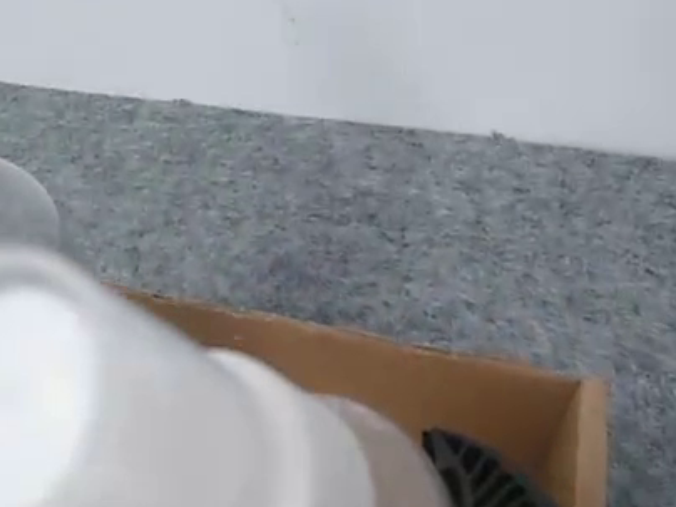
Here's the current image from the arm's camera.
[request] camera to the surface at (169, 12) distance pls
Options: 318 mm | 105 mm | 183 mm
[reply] 318 mm
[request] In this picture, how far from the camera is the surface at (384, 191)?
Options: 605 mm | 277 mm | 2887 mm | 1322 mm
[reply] 277 mm
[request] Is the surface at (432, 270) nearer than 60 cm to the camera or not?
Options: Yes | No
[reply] Yes
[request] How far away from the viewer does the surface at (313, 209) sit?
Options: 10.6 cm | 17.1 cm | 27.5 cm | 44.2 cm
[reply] 27.5 cm
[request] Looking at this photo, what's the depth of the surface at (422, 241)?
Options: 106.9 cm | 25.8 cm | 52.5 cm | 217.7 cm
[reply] 25.8 cm
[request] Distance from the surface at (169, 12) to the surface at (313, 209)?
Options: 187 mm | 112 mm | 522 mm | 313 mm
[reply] 112 mm
